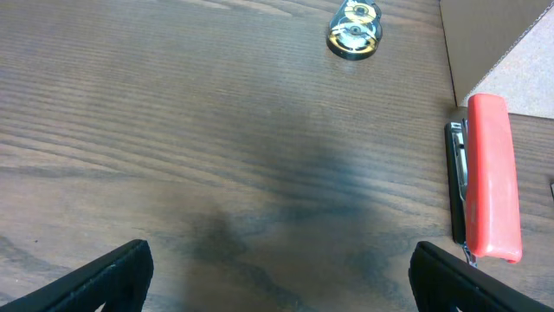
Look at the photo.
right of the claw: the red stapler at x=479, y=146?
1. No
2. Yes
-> 2
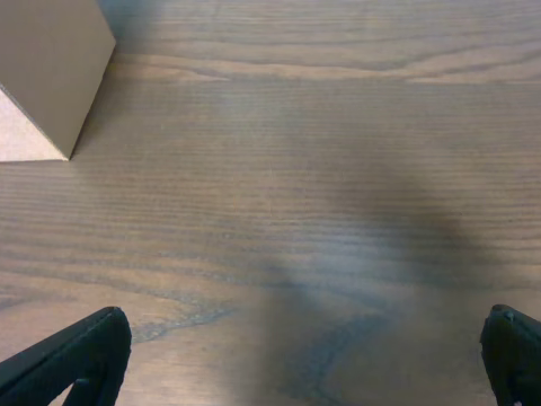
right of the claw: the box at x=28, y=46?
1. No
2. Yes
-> 1
